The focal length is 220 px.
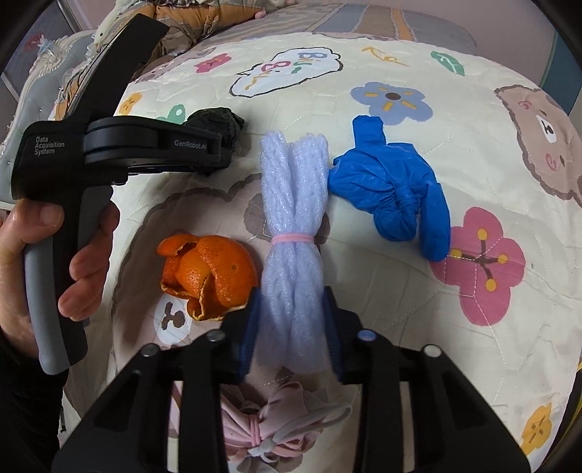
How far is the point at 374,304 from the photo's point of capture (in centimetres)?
12.7

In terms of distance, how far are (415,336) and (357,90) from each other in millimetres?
223

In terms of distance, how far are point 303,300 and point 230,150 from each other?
15.3 cm

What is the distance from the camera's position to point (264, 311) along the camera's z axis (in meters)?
0.112

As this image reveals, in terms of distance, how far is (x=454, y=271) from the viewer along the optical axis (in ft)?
0.390

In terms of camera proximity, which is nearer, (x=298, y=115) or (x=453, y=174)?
(x=453, y=174)

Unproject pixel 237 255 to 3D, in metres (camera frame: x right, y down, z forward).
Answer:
(-0.034, 0.012, 0.135)

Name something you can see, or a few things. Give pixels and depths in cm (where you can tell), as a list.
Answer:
- white foam net (295, 218)
- orange peel (207, 273): 12.5 cm
- knotted blue glove (393, 193): 12.9 cm
- pink rubber band (293, 238)
- quilt (364, 291): 13.1 cm
- pink mask (273, 418): 8.6 cm

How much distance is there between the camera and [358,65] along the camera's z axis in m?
0.237

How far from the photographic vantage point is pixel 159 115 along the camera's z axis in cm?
25.4

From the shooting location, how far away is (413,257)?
0.431 ft

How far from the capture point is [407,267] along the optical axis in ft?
0.427

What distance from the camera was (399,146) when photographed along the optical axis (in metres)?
0.157

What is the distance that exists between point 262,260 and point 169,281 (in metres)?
0.067

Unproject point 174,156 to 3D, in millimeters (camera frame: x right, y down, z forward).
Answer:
(-61, -41, 99)

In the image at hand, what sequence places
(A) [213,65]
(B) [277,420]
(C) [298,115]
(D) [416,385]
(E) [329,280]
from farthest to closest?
(A) [213,65] > (C) [298,115] > (E) [329,280] > (B) [277,420] > (D) [416,385]

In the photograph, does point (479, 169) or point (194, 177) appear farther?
point (194, 177)

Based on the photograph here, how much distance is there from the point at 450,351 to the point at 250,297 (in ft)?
0.418
